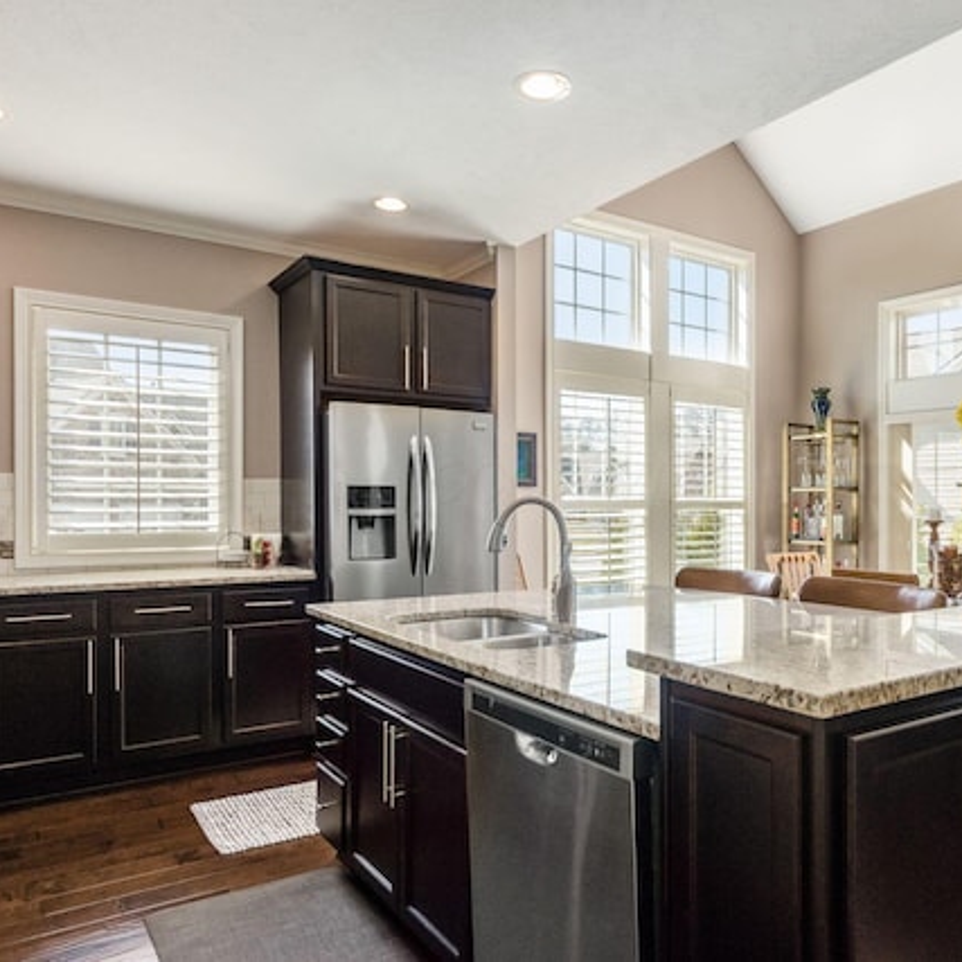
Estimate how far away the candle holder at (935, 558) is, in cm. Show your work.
Opposite edges: (935, 517), (935, 590)
Real size ~ 34.9 cm
Size in the image = 590 - 517 = 73 px
Focal length ~ 820 px
Distance = focal length * real size / size in the image = 820 * 34.9 / 73 = 392.0 cm
